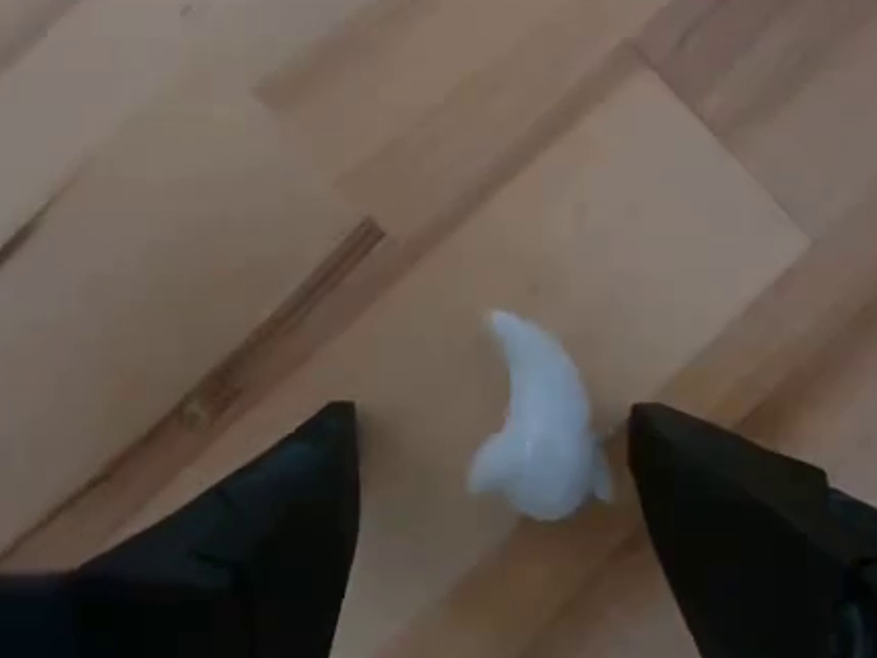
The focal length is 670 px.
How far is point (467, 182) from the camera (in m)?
0.11
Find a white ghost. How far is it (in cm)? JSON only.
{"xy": [537, 463], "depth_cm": 10.7}
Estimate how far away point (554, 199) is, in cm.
11.1
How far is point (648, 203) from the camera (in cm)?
11.1
